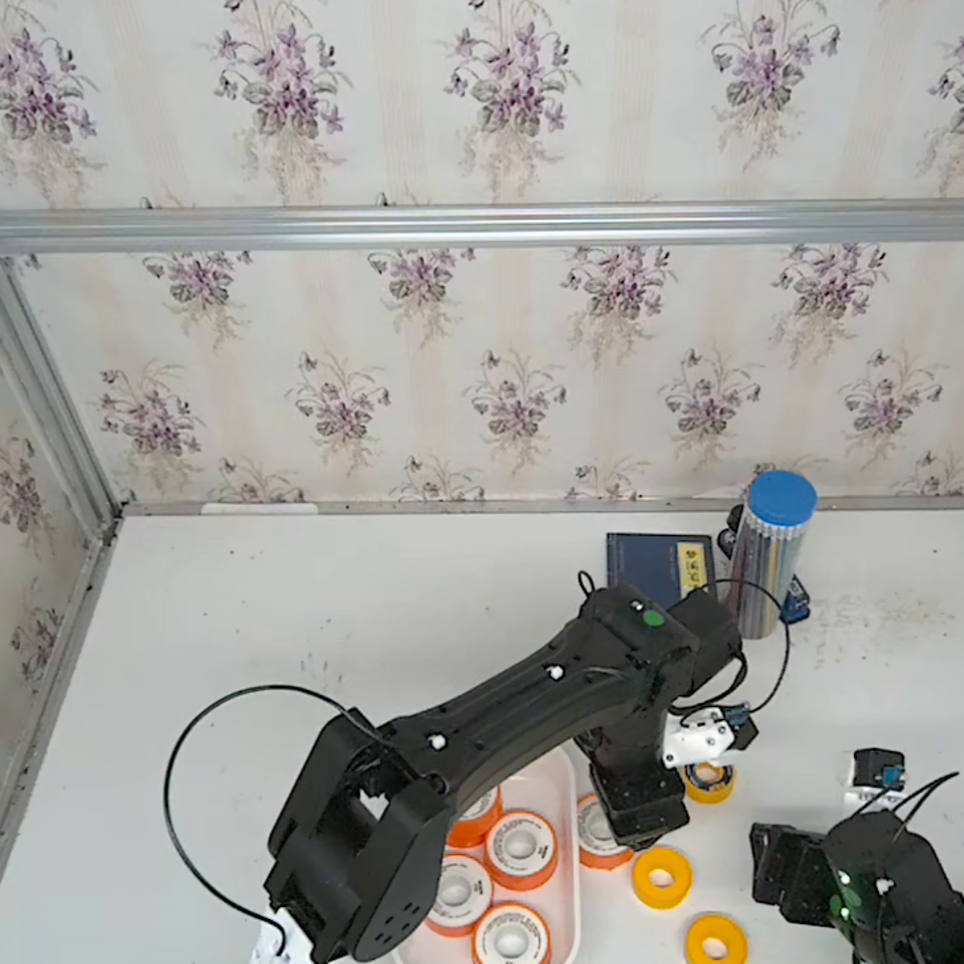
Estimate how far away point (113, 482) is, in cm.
123.4
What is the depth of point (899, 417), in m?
1.20
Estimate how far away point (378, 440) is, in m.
1.20
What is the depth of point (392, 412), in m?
1.17
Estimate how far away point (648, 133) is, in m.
0.94
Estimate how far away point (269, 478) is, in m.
1.24
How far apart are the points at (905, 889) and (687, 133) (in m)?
0.72
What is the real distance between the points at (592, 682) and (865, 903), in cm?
23.7
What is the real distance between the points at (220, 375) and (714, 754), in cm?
71.7
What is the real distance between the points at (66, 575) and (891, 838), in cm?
100.9
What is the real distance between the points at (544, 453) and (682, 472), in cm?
18.0
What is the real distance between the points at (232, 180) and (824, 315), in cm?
64.4
